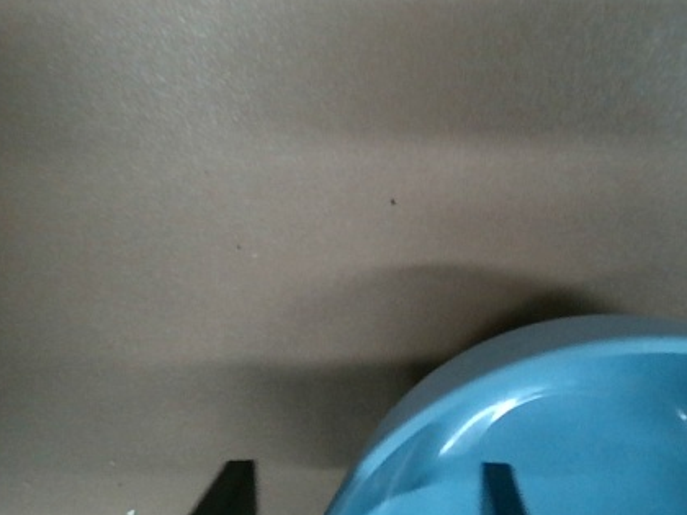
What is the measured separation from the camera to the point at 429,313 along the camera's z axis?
0.554 feet

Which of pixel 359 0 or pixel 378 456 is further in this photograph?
pixel 359 0

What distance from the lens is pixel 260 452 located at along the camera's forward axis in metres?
0.186

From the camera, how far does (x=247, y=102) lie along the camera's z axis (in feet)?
0.517

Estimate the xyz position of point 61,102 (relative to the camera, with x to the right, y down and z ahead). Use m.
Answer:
(-0.068, -0.038, 0.162)

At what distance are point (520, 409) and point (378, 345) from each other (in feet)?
0.137

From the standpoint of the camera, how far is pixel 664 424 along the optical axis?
159mm

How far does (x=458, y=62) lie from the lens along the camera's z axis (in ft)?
0.492

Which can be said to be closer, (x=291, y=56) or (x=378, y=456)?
(x=378, y=456)

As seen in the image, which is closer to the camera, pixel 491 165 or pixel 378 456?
pixel 378 456

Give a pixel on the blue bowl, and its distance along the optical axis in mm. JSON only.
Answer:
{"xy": [664, 450], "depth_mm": 161}

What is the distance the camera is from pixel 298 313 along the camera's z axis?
17.2 centimetres

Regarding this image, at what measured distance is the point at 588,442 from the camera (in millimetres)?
163

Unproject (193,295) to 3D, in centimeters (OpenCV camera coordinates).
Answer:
(-3.9, 1.0, 17.3)

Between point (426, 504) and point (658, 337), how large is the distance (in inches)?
3.39

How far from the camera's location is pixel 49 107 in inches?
6.41

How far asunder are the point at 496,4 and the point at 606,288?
7.7cm

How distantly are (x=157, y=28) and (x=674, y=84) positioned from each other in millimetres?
124
